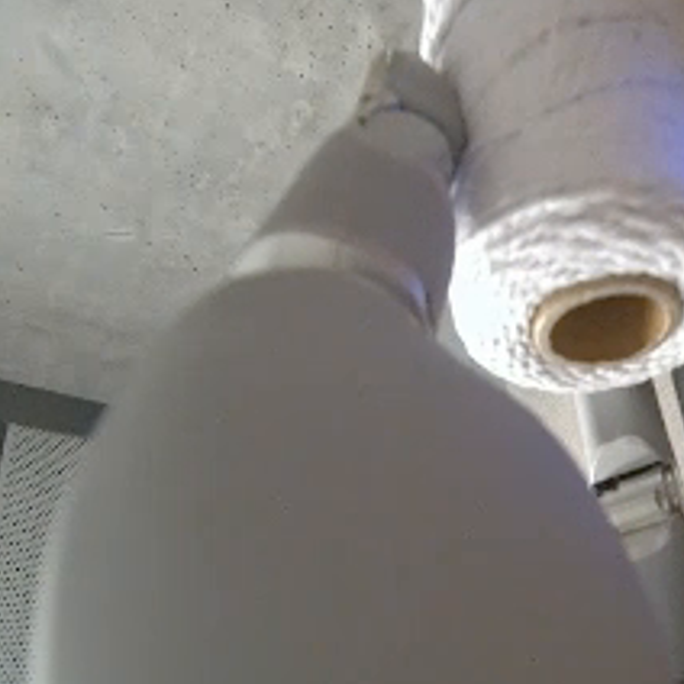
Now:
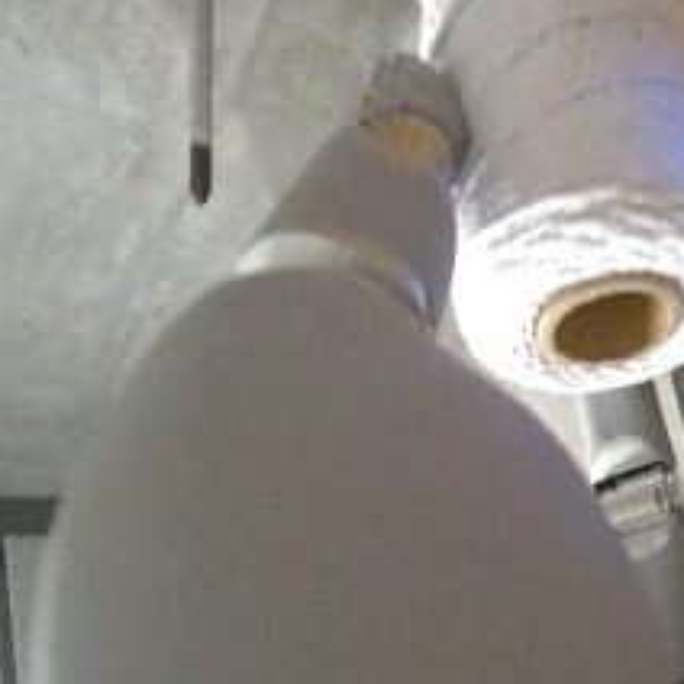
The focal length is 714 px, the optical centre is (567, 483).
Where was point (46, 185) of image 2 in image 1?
[226, 132]
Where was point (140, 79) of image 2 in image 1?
[324, 44]
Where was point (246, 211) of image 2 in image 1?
hidden
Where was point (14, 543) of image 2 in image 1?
hidden
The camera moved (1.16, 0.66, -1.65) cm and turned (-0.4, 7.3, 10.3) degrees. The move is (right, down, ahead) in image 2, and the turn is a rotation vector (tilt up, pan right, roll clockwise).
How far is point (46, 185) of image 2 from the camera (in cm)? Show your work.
Match in image 1: (226, 132)
Lens distortion: small, but non-square pixels can throw off triangulation
Depth by eye: about 90.9 cm
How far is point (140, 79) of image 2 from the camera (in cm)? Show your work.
Match in image 1: (324, 44)
Lens distortion: small, but non-square pixels can throw off triangulation
Depth by eye: about 87.6 cm
